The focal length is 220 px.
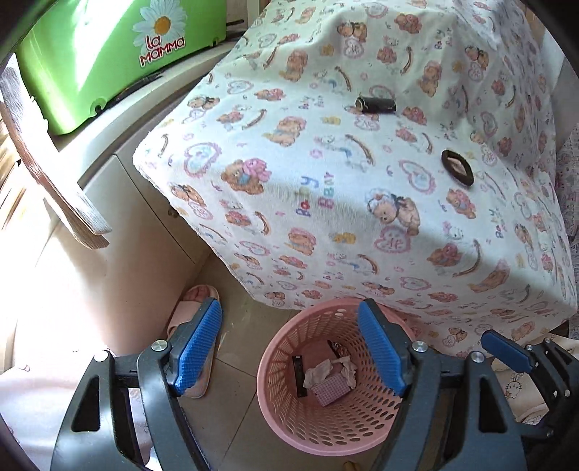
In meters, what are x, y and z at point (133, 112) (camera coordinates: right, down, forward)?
(-0.191, -0.161, 0.191)

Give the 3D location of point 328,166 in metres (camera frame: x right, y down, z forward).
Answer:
(0.027, -0.051, 0.144)

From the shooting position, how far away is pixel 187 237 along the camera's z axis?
0.419m

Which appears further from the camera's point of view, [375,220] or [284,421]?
[284,421]

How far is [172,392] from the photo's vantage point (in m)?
0.051

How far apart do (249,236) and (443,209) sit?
0.172m

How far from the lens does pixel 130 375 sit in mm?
53

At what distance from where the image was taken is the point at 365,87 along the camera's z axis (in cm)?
20.5

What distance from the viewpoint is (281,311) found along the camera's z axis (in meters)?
0.506

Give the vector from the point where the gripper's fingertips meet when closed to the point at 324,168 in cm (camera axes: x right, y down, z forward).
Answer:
(2.5, -8.4, 1.3)

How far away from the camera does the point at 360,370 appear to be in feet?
1.395

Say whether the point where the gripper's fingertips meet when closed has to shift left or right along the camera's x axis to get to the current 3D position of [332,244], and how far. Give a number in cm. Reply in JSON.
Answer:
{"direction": "right", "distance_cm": 3.3}

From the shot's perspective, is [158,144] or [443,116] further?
[443,116]

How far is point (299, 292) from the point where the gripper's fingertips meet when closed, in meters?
0.237

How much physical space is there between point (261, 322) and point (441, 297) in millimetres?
404

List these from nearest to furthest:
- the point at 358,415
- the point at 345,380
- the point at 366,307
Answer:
the point at 366,307 → the point at 358,415 → the point at 345,380

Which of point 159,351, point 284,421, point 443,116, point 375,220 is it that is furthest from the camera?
point 284,421

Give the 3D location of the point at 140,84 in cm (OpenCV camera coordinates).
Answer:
(-21.6, -23.0, 20.9)

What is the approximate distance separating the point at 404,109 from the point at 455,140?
73mm

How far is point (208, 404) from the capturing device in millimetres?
394

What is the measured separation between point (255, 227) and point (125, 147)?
0.685ft

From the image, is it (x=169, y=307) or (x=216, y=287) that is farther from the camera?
(x=216, y=287)

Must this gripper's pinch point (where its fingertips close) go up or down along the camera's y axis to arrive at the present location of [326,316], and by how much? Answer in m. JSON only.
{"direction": "down", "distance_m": 0.085}

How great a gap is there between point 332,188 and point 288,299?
0.296 meters

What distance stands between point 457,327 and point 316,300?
24.8cm

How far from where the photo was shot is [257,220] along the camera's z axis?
17.7 centimetres

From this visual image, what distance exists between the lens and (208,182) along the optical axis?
15.0 centimetres
